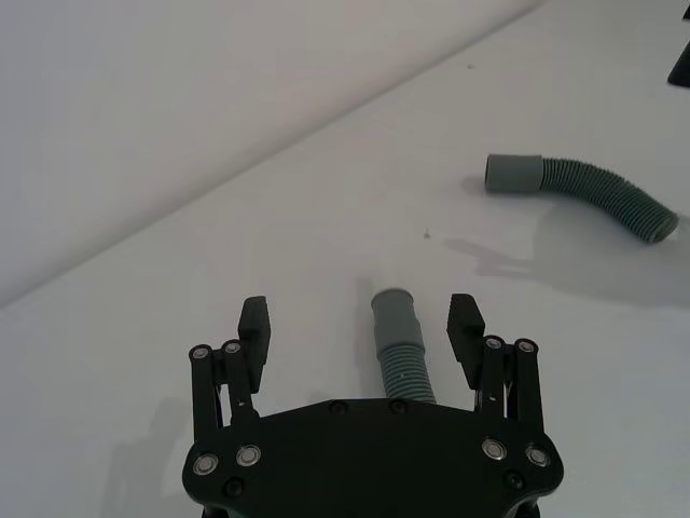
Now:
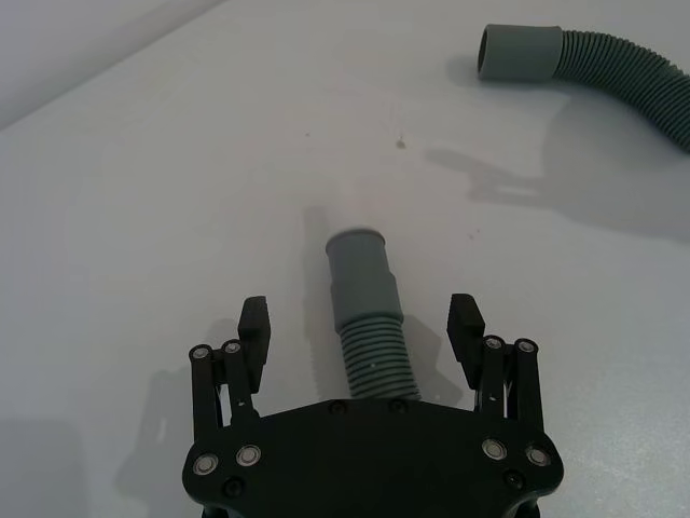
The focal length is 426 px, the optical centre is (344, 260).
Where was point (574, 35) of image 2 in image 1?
[551, 161]
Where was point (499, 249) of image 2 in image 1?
[500, 308]
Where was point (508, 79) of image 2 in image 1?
[507, 191]
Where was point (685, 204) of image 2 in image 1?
[644, 278]
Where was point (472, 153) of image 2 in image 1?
[480, 243]
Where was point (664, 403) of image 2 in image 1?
[627, 418]
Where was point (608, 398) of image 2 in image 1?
[583, 413]
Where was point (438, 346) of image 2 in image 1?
[453, 373]
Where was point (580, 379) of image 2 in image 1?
[561, 399]
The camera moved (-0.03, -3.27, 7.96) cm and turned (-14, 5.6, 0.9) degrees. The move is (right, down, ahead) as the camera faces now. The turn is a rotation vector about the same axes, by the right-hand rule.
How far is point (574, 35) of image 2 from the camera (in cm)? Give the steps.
Same point in image 1: (551, 161)
Lens distortion: small
Without the rotation = (551, 161) rotated by (14, -5.6, -0.9) degrees = (515, 46)
Parallax in x = 515 - 574 = -59 px
Pixels from centre = 515 - 344 = 171 px
Depth = (focal length · move right - pixels from centre · move ahead) / parallax = (426 · (-0.03) - 171 · 7.96) / (-59) = (-12.78 - 1361.16) / (-59) = -1373.94 / (-59) = 23.3 cm
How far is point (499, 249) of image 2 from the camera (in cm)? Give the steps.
Same point in image 1: (500, 308)
Lens distortion: small
Without the rotation = (500, 308) rotated by (14, -5.6, -0.9) degrees = (454, 201)
Parallax in y = 201 - 249 = -48 px
Pixels from centre = 201 - 260 = -59 px
Depth = (focal length · move down - pixels from centre · move ahead) / parallax = (426 · (-3.27) - (-59) · 7.96) / (-48) = (-1393.02 - (-469.64)) / (-48) = -923.38 / (-48) = 19.2 cm
